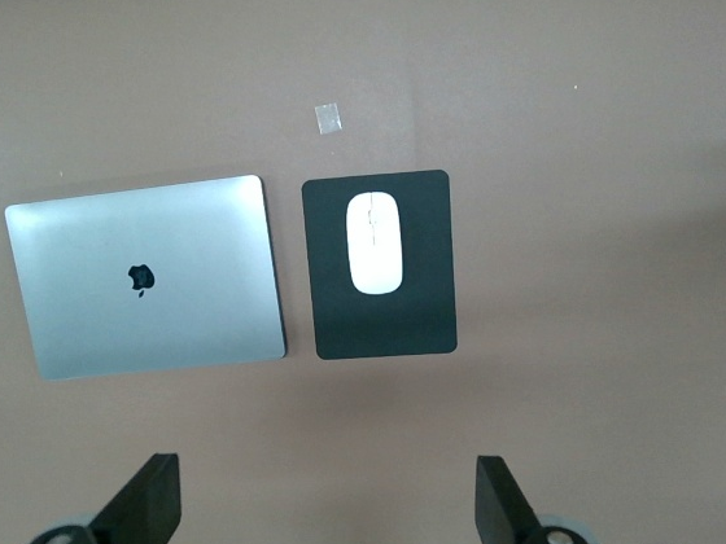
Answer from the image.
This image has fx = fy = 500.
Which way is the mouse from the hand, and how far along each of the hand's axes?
The move that takes the tool tip to the mouse, in its own frame, is 2.6 cm right, 6.4 cm up and 40.8 cm forward.
